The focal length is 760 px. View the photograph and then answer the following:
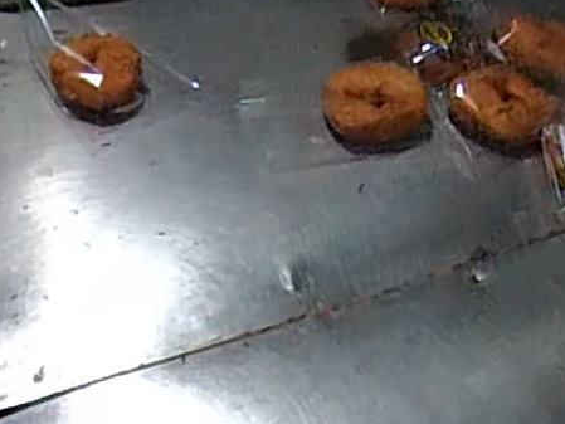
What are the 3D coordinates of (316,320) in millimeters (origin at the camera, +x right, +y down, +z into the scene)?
(26, 83, 590)

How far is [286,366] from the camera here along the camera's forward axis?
1.820 ft

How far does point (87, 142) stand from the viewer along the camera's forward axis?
722 millimetres

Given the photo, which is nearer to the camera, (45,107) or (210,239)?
(210,239)

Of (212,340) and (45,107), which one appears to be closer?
(212,340)

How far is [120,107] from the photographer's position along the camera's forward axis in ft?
2.464

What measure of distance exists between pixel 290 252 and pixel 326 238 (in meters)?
0.036

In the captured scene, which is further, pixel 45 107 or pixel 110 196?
pixel 45 107

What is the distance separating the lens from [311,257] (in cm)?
63.5

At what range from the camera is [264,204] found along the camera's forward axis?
672mm

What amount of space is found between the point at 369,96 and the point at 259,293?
238 millimetres

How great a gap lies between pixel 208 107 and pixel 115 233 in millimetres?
208

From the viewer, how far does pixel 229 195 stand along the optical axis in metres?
0.676

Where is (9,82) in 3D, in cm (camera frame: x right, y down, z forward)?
(-28.4, -13.5, 76.9)

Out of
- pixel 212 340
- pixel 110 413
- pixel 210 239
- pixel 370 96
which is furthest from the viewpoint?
pixel 370 96

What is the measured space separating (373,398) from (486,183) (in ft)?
0.813

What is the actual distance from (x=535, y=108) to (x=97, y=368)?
0.464m

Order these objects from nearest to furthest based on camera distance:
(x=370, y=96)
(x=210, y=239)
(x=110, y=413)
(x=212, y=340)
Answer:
(x=110, y=413) → (x=212, y=340) → (x=210, y=239) → (x=370, y=96)

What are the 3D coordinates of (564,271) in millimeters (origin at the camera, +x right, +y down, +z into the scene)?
(230, 48, 636)

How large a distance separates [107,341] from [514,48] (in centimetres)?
48.3

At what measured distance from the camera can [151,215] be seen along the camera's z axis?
65.0 cm

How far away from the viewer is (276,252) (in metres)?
0.636

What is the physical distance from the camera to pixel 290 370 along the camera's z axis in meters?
0.553
